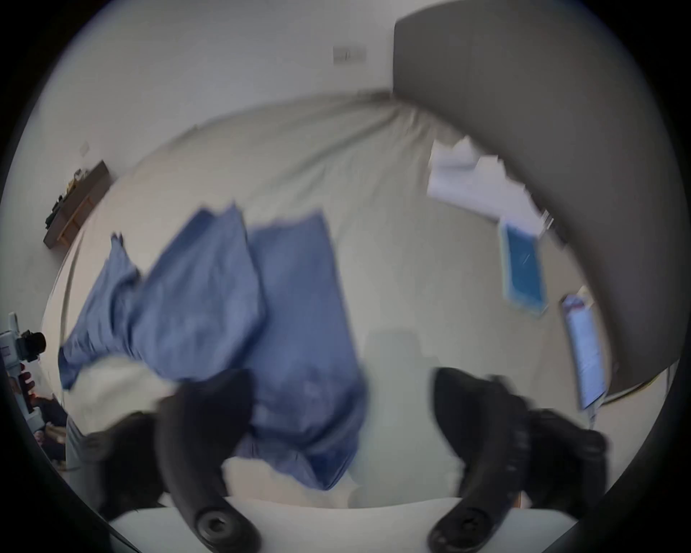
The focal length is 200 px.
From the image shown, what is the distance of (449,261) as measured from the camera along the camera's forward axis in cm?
23.8

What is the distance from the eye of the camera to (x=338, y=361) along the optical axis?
0.600ft

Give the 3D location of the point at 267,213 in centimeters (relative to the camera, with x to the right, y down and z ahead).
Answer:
(-12.1, -9.9, 29.5)

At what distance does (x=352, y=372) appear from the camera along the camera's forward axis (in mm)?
177

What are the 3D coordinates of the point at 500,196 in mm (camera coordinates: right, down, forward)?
(304, -159, 306)

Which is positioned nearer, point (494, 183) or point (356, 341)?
point (356, 341)

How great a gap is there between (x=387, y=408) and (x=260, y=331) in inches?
5.86

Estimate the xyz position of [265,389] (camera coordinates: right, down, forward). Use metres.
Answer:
(-0.077, 0.107, 0.167)

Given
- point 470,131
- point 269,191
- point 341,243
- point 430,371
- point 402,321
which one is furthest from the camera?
point 470,131

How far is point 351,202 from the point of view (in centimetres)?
29.8

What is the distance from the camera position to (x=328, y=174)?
1.140ft

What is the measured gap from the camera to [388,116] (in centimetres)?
58.1

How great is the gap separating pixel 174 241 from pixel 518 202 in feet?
2.114

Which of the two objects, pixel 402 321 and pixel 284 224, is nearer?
pixel 402 321

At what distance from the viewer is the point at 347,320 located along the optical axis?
20.4cm

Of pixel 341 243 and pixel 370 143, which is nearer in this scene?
pixel 341 243

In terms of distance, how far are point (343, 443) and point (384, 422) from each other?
0.137 feet

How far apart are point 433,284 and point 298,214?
0.688ft

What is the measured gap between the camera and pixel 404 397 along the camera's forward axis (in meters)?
0.164

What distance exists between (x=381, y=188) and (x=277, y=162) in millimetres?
243

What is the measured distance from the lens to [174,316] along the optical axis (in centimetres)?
20.0

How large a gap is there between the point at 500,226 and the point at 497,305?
148mm

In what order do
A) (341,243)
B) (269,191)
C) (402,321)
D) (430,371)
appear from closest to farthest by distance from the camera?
(430,371)
(402,321)
(341,243)
(269,191)
